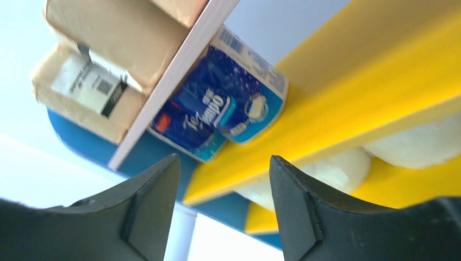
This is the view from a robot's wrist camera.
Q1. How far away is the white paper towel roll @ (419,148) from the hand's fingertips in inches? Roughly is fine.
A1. 8 inches

